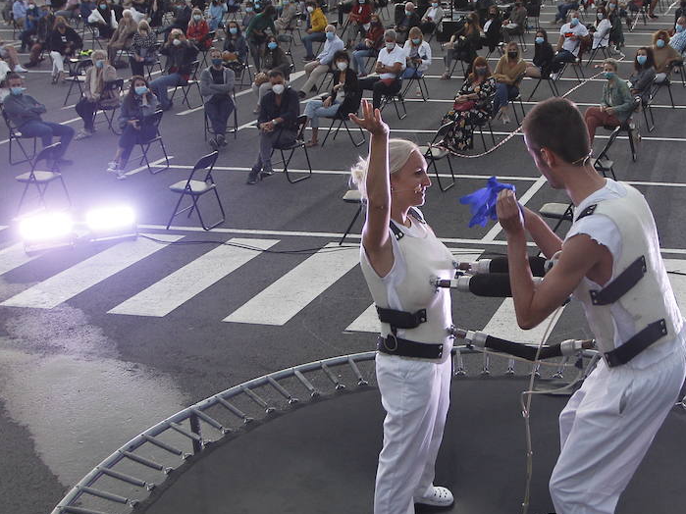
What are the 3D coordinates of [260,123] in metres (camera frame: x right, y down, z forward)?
(-1.24, -2.07, 13.84)

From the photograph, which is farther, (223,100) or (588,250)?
(223,100)

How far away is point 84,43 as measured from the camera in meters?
28.4

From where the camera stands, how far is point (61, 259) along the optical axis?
10.9 m

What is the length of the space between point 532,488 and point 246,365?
3.36 m

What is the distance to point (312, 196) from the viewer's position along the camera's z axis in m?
12.8

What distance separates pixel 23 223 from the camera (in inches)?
484

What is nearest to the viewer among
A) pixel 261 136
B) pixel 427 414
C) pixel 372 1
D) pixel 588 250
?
pixel 588 250

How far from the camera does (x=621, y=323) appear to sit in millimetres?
3561

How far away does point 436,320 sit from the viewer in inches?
161

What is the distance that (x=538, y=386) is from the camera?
6.54 metres

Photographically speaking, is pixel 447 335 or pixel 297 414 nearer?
pixel 447 335

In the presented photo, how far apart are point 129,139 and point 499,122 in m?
6.71

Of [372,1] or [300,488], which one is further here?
[372,1]

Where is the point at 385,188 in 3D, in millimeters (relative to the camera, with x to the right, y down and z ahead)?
(181, -286, 3693)

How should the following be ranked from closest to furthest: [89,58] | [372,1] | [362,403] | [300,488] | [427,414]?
[427,414]
[300,488]
[362,403]
[89,58]
[372,1]

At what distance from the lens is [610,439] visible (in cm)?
364

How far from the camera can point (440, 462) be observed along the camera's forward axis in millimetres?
5477

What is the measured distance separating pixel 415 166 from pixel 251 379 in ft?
13.1

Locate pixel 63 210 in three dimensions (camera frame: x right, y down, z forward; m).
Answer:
(-3.81, -0.64, 12.71)

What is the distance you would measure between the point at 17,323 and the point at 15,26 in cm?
2419

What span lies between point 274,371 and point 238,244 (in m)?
3.54

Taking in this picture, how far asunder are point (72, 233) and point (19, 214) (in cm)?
141
